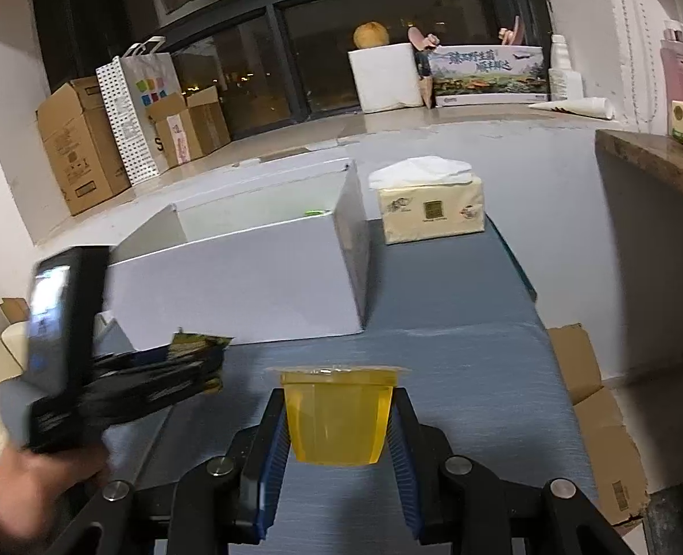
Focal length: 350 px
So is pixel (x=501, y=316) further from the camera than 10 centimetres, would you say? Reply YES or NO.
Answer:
YES
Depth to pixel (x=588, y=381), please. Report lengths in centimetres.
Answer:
roughly 58 centimetres
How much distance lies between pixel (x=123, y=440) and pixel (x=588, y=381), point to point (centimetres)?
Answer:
roughly 79 centimetres
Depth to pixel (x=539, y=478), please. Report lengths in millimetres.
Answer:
roughly 167 millimetres
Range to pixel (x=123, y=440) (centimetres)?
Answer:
roughly 26 centimetres
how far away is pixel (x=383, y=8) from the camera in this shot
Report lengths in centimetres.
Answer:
roughly 85 centimetres
